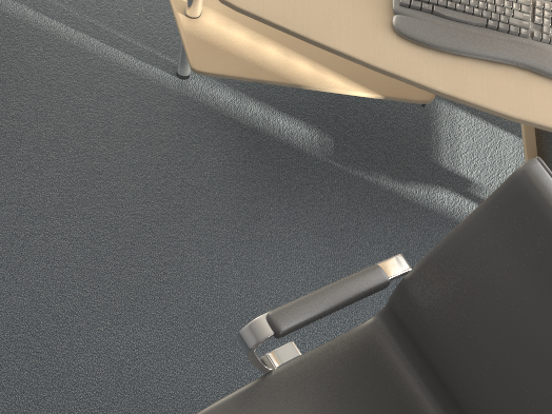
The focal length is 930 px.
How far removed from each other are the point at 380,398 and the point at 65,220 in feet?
3.39

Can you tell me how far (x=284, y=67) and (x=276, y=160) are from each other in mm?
304

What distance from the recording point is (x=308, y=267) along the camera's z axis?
2.53 m

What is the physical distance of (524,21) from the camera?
2.05m

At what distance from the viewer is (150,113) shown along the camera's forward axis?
266cm

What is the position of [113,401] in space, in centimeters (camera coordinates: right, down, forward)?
(-40, 48, 227)

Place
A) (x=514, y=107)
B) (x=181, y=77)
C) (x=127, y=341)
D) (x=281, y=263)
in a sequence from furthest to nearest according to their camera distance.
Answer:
(x=181, y=77), (x=281, y=263), (x=127, y=341), (x=514, y=107)

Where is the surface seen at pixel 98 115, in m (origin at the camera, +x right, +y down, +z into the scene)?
(-0.50, -0.26, 2.63)

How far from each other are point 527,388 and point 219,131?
4.40 feet

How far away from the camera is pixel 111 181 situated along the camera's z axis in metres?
2.54

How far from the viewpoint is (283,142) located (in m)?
2.70

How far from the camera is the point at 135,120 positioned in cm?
265

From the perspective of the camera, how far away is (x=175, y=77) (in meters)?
2.74

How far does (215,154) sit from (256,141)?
0.42 feet

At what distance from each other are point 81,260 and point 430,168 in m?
1.05

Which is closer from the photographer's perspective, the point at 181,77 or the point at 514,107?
the point at 514,107

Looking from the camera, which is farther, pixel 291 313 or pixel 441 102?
pixel 441 102

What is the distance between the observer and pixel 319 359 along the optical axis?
1861mm

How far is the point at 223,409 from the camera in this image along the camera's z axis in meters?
1.75

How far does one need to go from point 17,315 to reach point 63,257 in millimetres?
193

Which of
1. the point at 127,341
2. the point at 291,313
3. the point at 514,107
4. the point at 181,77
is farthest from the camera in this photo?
the point at 181,77

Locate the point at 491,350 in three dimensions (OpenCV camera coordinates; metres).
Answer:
(0.38, 0.25, 1.64)

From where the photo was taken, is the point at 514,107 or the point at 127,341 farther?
the point at 127,341
